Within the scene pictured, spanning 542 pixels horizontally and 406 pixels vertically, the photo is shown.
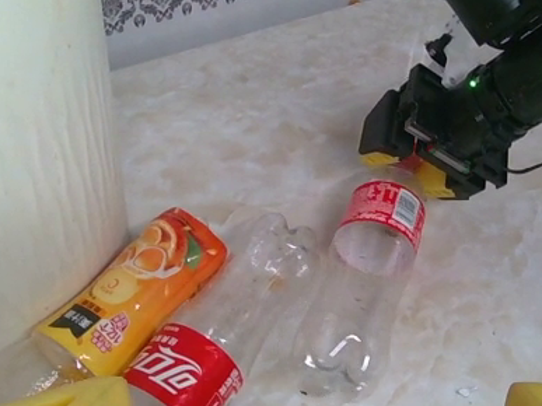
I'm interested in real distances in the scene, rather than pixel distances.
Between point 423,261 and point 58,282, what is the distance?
0.912 feet

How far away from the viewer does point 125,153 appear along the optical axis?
1.743ft

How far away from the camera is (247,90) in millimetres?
614

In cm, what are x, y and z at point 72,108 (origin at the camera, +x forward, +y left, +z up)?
(28.8, 10.1, 4.8)

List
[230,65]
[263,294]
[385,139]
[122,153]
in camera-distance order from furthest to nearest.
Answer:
[230,65] → [122,153] → [385,139] → [263,294]

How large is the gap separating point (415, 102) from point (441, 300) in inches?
6.13

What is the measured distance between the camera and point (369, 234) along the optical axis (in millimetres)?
398

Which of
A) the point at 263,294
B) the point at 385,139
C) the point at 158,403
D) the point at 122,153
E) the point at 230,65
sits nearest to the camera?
the point at 158,403

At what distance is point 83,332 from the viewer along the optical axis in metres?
0.329

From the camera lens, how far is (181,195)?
496mm

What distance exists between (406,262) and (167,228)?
0.572 ft

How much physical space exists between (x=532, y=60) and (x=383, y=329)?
0.210 metres

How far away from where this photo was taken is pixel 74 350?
32.2 cm

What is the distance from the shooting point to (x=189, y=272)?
0.376m

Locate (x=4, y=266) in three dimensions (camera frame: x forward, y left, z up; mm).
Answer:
(306, 142, -34)

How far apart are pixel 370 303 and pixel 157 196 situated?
210mm

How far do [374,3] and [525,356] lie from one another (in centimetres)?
55.7

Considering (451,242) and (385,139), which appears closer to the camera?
(385,139)

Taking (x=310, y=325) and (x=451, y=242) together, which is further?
(x=451, y=242)

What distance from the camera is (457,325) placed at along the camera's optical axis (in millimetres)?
409

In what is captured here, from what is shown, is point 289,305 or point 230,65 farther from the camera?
point 230,65

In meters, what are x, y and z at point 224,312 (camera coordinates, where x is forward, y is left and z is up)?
(0.357, 0.029, -0.071)

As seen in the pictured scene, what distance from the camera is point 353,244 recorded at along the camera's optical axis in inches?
16.18
